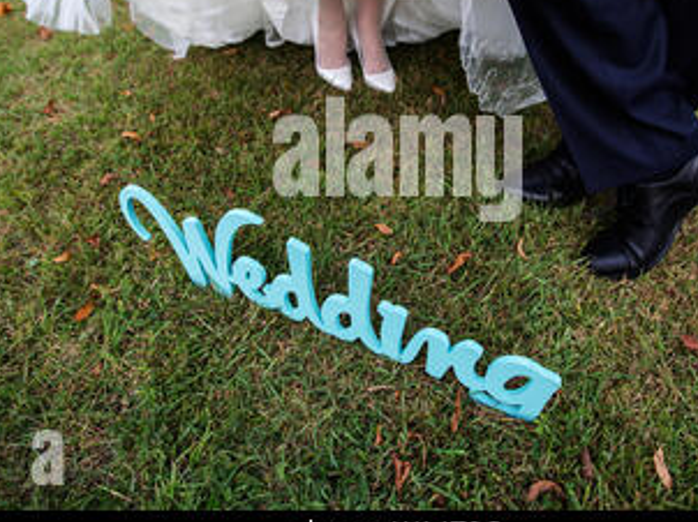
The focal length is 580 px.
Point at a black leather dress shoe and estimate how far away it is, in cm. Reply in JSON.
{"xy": [662, 213], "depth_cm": 76.5}
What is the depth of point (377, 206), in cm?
87.2
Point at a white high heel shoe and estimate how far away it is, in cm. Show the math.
Pixel: (338, 72)
Edge pixels: (313, 12), (345, 91)
Span in the image = √((345 − 313)² + (91 − 12)²) = 85 px
Physical span ≈ 15.8 cm
Depth = focal length × physical span ÷ span in the image = 580 × 15.8 ÷ 85 = 107.8 cm
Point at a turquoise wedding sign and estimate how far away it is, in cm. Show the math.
Pixel: (343, 310)
Edge pixels: (121, 204), (546, 403)
Span in the image = √((546 − 121)² + (403 − 204)²) = 469 px
Physical span ≈ 53.1 cm
Depth = focal length × physical span ÷ span in the image = 580 × 53.1 ÷ 469 = 65.7 cm
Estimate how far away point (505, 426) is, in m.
0.653
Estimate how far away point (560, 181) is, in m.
0.863
